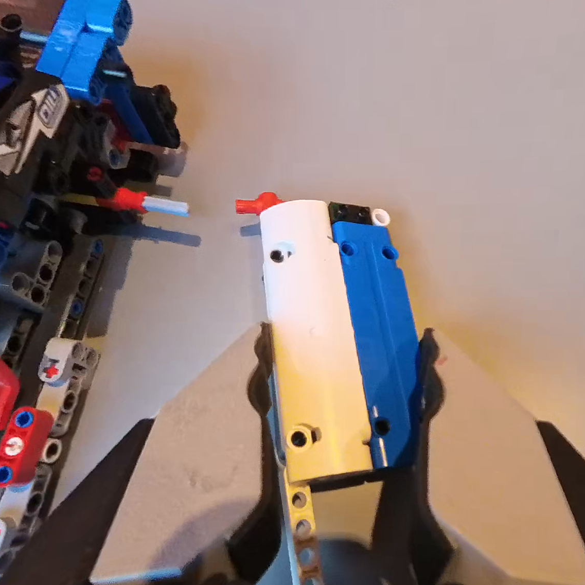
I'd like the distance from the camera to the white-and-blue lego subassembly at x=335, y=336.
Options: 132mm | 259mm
132mm
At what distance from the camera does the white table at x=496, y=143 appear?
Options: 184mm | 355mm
184mm
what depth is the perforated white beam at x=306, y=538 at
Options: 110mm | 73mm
110mm
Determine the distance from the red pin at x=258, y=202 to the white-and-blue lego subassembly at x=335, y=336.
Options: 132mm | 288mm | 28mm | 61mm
61mm
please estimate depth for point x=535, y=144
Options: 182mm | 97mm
182mm
